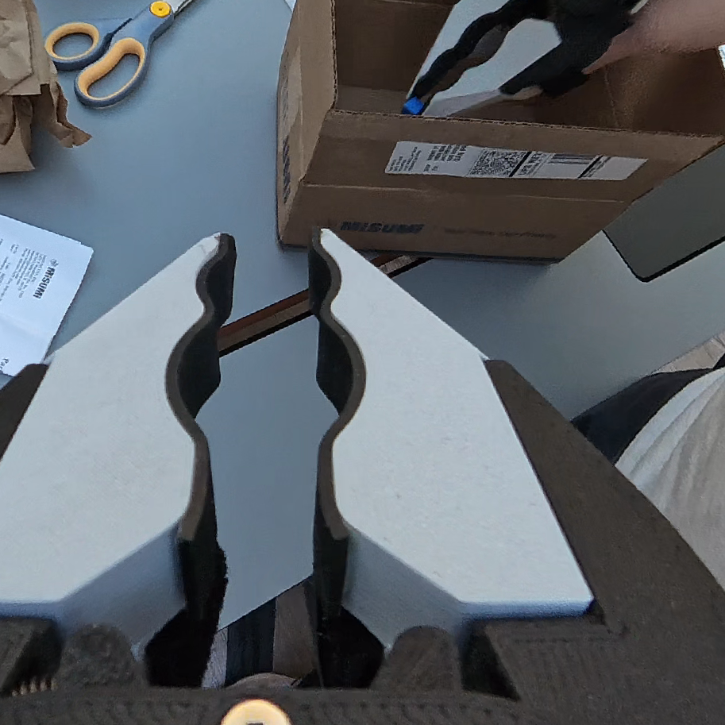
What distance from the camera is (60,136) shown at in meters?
0.416

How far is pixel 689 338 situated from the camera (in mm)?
566

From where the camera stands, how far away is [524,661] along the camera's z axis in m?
0.065

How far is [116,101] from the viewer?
1.545 ft

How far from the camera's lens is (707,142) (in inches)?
15.11

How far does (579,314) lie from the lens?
54.4cm
